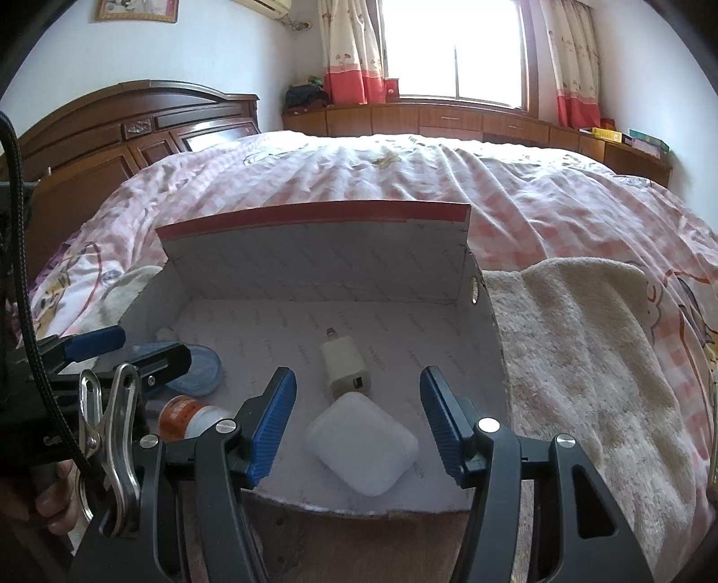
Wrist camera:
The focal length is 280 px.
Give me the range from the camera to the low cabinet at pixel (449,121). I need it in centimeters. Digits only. 177.0
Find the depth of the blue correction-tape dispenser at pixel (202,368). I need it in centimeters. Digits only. 17.6
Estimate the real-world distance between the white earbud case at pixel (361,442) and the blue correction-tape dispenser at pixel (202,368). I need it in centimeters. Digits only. 12.8
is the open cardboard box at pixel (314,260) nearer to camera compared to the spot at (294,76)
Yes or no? yes
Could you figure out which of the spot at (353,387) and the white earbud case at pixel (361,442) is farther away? spot at (353,387)
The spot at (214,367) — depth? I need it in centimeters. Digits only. 17.9
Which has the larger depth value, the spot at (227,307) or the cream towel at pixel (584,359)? spot at (227,307)
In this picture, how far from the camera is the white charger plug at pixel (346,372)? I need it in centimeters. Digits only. 15.3
